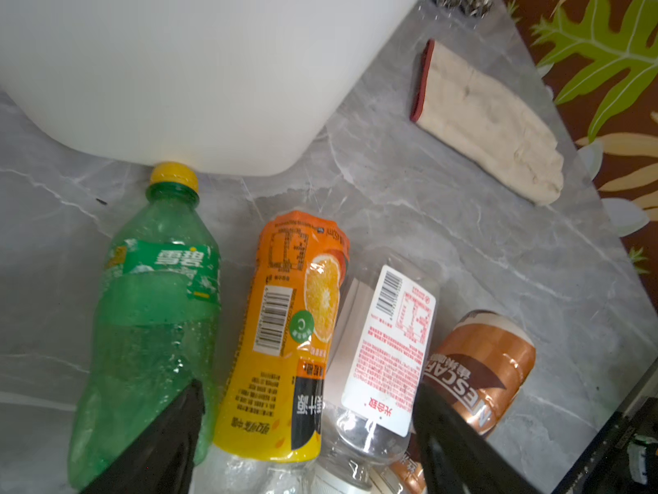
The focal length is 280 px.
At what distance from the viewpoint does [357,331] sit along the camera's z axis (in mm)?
187

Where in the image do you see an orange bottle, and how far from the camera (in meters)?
[289, 325], 0.150 meters

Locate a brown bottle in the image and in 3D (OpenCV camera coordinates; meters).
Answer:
(482, 363), at (0.106, 0.076, 0.204)

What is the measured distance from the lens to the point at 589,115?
540 mm

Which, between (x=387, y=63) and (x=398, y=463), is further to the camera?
(x=387, y=63)

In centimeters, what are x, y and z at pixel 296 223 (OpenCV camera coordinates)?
(-2.0, -1.3, 16.6)

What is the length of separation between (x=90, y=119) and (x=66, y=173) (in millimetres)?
60

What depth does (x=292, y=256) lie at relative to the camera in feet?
0.527

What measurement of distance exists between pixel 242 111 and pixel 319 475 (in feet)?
0.645

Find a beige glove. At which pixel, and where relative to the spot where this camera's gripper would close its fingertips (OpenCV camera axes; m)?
[487,124], offset (0.208, -0.196, 0.275)

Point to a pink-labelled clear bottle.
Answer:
(384, 342)

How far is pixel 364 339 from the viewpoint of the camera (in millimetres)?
184

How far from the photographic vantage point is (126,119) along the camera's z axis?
0.137 meters

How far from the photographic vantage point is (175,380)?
124 millimetres

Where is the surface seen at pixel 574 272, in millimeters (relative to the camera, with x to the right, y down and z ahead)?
(326, 32, 399)

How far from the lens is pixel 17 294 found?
0.475 feet

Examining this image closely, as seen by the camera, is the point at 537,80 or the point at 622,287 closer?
the point at 622,287

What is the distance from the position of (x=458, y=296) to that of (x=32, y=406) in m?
0.332

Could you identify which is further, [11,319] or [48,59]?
[11,319]

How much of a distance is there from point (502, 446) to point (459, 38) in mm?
486

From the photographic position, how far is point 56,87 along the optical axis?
115 mm

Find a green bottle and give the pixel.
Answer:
(153, 308)
